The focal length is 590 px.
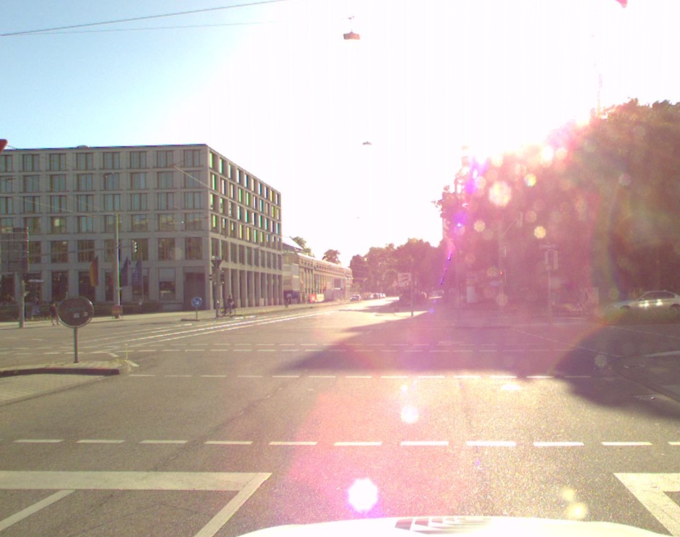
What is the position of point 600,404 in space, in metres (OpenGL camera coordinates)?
(3.77, -1.93, -8.03)

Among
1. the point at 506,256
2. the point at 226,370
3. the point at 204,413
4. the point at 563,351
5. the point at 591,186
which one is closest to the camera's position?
the point at 204,413

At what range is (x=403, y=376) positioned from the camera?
11275 millimetres

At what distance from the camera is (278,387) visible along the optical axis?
33.5ft

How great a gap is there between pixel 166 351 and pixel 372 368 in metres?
7.22

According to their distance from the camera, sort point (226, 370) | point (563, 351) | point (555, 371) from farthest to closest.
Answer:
point (563, 351), point (226, 370), point (555, 371)

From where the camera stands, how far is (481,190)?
49.5 meters

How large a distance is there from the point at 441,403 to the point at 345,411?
1375 mm

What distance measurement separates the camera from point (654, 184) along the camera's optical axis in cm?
4525

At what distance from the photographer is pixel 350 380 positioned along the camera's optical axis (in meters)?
10.9

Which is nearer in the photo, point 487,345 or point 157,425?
point 157,425

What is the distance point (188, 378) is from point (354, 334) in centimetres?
1141

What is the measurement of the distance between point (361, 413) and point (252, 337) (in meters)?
14.6

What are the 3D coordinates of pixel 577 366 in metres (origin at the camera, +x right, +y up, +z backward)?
(5.12, -2.08, -12.04)

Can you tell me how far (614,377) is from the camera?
34.2ft

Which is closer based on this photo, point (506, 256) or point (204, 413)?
point (204, 413)

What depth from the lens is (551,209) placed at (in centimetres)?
4109

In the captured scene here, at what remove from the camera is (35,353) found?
61.9 feet

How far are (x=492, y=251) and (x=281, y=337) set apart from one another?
27321 millimetres

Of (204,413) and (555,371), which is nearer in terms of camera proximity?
(204,413)

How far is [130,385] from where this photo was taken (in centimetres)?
1108

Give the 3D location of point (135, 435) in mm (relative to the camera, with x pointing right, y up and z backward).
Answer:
(-2247, -1873, -7112)

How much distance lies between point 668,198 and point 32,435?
42.0 metres
